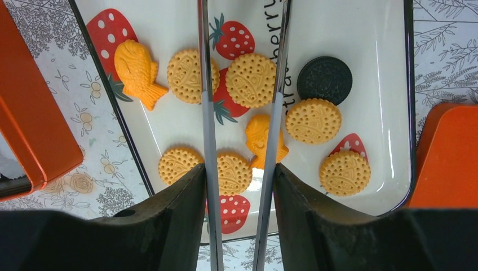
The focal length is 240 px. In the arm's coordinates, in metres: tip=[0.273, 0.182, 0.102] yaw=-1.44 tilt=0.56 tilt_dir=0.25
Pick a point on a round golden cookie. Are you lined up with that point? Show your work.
Round golden cookie: at (344, 172)
Where the gripper would land: (247, 130)
Gap right in the picture ≈ 0.094 m
Gap up in the picture ≈ -0.043 m
Picture right, in the arm's axes = (cos(yaw), sin(yaw)) = (cos(-1.44), sin(-1.44)) = (0.130, -0.991)
Picture up, in the arm's axes = (-sin(yaw), cos(yaw)) = (0.991, 0.130)
Move = gap right · picture right + gap up · picture up = 0.094 · (0.130, -0.991) + (-0.043) · (0.991, 0.130) = (-0.030, -0.099) m
Goal = tip + move = (0.273, 0.182) + (-0.030, -0.099) = (0.243, 0.083) m
Length of the move = √((-0.030)² + (-0.099)²) = 0.103 m
Lined up (within 0.02 m)? 0.103 ≥ 0.02, so no
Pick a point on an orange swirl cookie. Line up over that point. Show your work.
Orange swirl cookie: at (314, 116)
Where the gripper would land: (247, 130)
Gap right in the picture ≈ 0.059 m
Gap up in the picture ≈ 0.015 m
Picture right, in the arm's axes = (cos(yaw), sin(yaw)) = (cos(-1.44), sin(-1.44)) = (0.130, -0.991)
Picture up, in the arm's axes = (-sin(yaw), cos(yaw)) = (0.991, 0.130)
Move = gap right · picture right + gap up · picture up = 0.059 · (0.130, -0.991) + 0.015 · (0.991, 0.130) = (0.023, -0.057) m
Goal = tip + move = (0.273, 0.182) + (0.023, -0.057) = (0.296, 0.125) m
Length of the move = √(0.023² + (-0.057)²) = 0.061 m
Lined up before the move (within 0.02 m)? 0.061 ≥ 0.02, so no
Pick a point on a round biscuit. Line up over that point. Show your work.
Round biscuit: at (180, 159)
Where the gripper would land: (247, 130)
Gap right in the picture ≈ -0.069 m
Gap up in the picture ≈ -0.033 m
Picture right, in the arm's axes = (cos(yaw), sin(yaw)) = (cos(-1.44), sin(-1.44)) = (0.130, -0.991)
Picture up, in the arm's axes = (-sin(yaw), cos(yaw)) = (0.991, 0.130)
Move = gap right · picture right + gap up · picture up = -0.069 · (0.130, -0.991) + (-0.033) · (0.991, 0.130) = (-0.042, 0.064) m
Goal = tip + move = (0.273, 0.182) + (-0.042, 0.064) = (0.231, 0.246) m
Length of the move = √((-0.042)² + 0.064²) = 0.077 m
Lined up before the move (within 0.02 m)? 0.077 ≥ 0.02, so no
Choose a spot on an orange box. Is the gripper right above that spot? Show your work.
Orange box: at (44, 146)
Where the gripper would land: (247, 130)
Gap right in the picture ≈ -0.189 m
Gap up in the picture ≈ -0.012 m
Picture right, in the arm's axes = (cos(yaw), sin(yaw)) = (cos(-1.44), sin(-1.44)) = (0.130, -0.991)
Picture up, in the arm's axes = (-sin(yaw), cos(yaw)) = (0.991, 0.130)
Move = gap right · picture right + gap up · picture up = -0.189 · (0.130, -0.991) + (-0.012) · (0.991, 0.130) = (-0.036, 0.186) m
Goal = tip + move = (0.273, 0.182) + (-0.036, 0.186) = (0.237, 0.368) m
Length of the move = √((-0.036)² + 0.186²) = 0.189 m
Lined up (within 0.02 m)? 0.189 ≥ 0.02, so no
